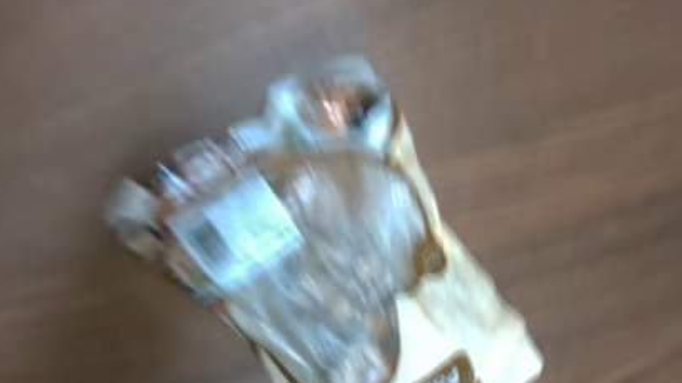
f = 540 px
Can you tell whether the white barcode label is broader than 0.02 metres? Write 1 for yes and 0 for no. 1
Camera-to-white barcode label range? 0.255 metres
